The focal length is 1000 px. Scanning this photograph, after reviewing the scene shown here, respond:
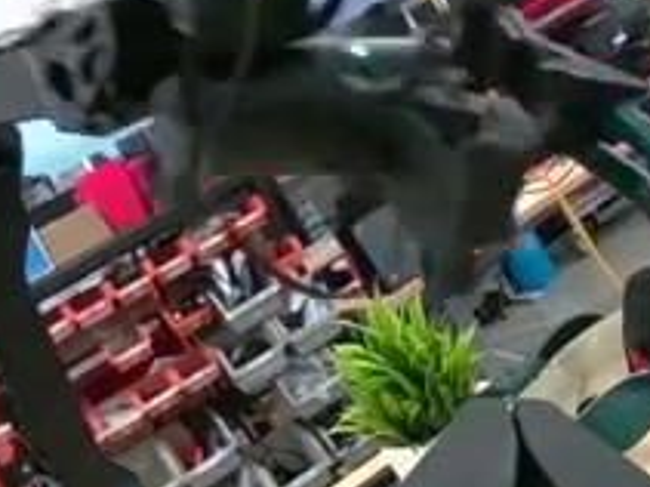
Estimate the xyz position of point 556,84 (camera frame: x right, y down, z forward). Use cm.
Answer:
(9.9, -6.8, 42.2)

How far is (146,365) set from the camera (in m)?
2.449

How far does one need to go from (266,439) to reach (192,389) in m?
0.227

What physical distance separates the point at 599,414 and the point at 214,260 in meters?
2.154

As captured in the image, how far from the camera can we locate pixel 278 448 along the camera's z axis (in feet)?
8.034

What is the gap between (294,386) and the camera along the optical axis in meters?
2.419

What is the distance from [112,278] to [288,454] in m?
0.601

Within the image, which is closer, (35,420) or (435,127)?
(435,127)

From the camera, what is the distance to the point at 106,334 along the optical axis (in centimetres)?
243.9

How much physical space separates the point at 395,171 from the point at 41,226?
2.091 meters

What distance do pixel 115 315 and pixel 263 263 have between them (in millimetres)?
375

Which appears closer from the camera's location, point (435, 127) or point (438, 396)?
point (435, 127)

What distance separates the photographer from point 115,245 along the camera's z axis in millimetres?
2400

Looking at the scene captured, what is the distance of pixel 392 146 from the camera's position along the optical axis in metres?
0.407

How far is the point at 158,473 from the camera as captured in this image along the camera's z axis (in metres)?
2.307

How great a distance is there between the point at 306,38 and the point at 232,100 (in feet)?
0.127

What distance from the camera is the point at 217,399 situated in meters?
2.432

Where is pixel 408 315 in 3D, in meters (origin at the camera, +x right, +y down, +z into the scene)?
(0.061, 0.053, 0.718)

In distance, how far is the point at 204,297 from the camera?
2.475 meters

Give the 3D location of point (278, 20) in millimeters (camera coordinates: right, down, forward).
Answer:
(-17, -85, 385)
